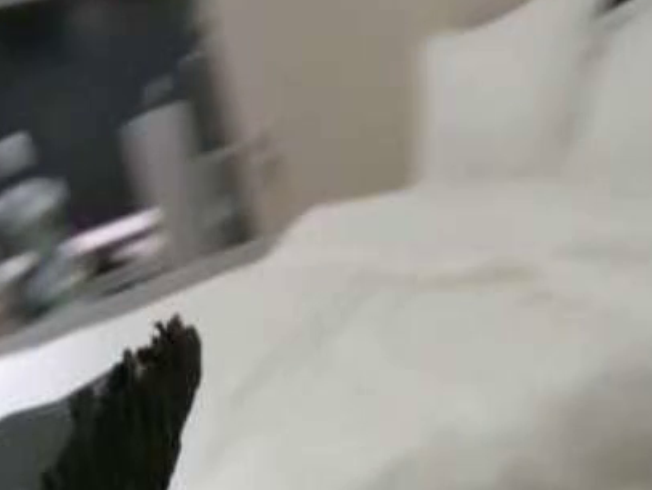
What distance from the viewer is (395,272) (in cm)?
129.3

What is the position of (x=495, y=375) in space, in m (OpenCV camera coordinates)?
(0.174, 0.099, 0.774)

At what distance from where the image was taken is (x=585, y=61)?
153.8 cm

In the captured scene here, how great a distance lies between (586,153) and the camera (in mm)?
1380

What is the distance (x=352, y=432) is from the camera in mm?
764

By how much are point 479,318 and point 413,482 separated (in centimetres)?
33.8

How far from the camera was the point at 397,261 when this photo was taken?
51.99 inches

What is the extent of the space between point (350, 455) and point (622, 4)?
45.58 inches

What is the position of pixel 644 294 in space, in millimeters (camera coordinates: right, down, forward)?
(353, 40, 822)

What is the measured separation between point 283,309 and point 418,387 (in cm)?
57.1

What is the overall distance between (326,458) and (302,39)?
256.6 centimetres

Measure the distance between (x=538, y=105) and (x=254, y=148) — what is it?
254.9cm

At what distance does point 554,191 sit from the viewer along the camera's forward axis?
1203 mm

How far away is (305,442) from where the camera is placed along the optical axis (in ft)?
2.57

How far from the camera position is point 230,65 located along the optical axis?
4.04m

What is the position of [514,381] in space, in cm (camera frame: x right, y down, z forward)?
(18.8, 10.1, 75.0)

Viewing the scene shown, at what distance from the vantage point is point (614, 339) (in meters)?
0.77

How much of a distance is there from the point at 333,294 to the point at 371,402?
529 mm
